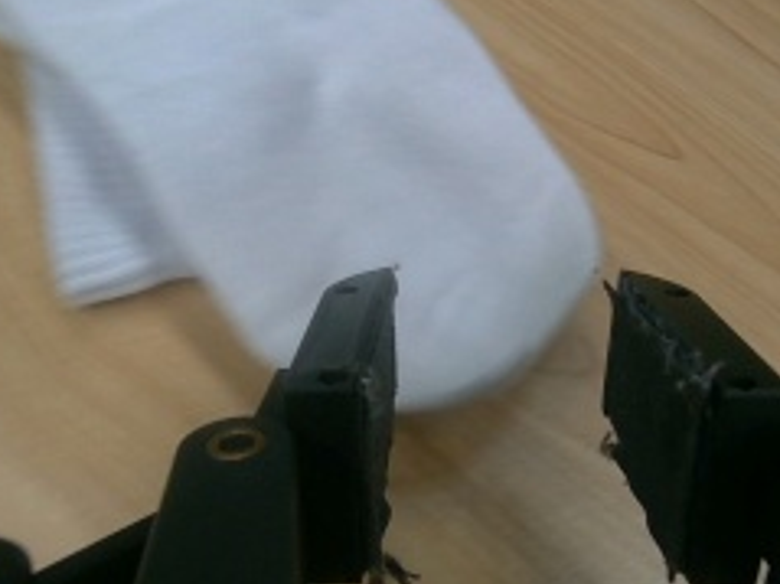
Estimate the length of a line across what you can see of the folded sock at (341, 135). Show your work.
Physical span ≈ 10.7 cm
Endpoints: (54, 227), (505, 84)
Apparent span = √((505 − 54)² + (227 − 84)²) = 473 px
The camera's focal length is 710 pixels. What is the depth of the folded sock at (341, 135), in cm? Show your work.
Depth = focal length × physical span / apparent span = 710 × 10.7 / 473 = 16.1 cm
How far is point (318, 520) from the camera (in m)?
0.076
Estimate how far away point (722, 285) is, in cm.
16.8
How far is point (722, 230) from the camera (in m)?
0.174
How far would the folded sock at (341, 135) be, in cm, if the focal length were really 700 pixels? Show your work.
Depth = focal length × physical span / apparent span = 700 × 10.7 / 473 = 15.8 cm
